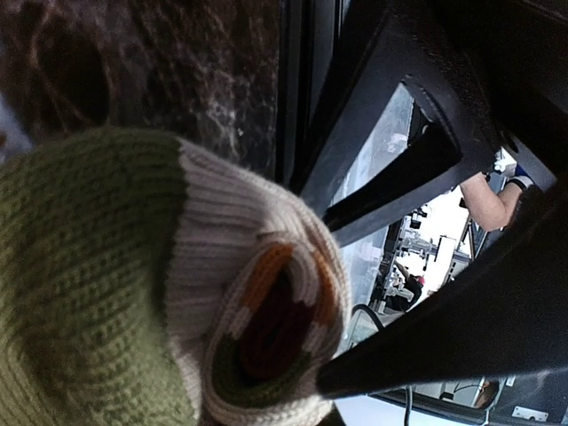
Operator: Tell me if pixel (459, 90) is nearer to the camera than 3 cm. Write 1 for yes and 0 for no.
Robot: 0
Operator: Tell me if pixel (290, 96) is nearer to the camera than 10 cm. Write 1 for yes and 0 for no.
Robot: 1
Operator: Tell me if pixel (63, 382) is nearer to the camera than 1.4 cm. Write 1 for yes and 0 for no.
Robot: 0
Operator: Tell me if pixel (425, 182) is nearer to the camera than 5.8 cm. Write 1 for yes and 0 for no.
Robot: 0
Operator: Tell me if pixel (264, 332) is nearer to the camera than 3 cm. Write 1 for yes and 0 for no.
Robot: 0
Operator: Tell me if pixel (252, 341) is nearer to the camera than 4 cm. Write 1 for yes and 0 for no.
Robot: 0
